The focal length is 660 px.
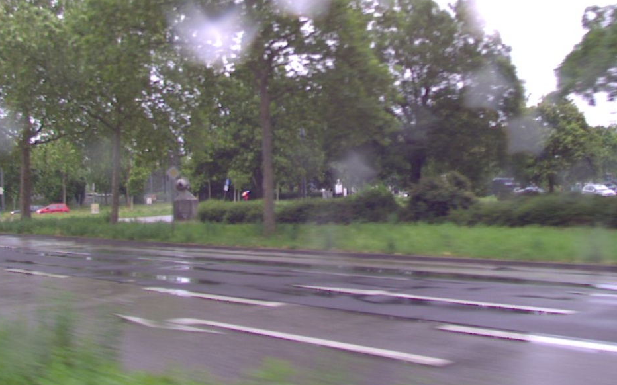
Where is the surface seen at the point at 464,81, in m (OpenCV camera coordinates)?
(7.91, -5.46, 33.23)

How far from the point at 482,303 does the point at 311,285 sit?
3.60m

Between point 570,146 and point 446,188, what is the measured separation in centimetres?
3052

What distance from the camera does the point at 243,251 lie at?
21.1 meters

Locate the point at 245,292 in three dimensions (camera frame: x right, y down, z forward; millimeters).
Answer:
(-1033, 1619, 11034)

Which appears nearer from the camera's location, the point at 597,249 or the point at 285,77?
the point at 597,249

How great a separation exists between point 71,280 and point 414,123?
1941 cm

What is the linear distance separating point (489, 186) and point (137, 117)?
1735cm

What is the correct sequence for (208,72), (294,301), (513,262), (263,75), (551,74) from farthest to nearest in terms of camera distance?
(208,72), (263,75), (551,74), (513,262), (294,301)

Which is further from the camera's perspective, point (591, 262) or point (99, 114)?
point (99, 114)

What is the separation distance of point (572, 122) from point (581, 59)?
37889 mm

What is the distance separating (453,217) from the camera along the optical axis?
27402 mm

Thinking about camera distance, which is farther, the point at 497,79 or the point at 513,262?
the point at 497,79

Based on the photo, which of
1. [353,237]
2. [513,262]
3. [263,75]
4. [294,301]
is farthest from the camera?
[263,75]

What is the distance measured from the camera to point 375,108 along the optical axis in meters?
21.2

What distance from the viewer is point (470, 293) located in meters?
9.98

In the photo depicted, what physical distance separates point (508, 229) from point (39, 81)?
21.4 m

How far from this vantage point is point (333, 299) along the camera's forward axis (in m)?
9.75

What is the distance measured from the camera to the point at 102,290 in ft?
38.5

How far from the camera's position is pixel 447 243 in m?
17.1

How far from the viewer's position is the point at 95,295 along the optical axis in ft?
36.7

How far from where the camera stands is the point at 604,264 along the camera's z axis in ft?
44.0

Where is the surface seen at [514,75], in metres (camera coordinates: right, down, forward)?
(9.11, -5.00, 28.91)
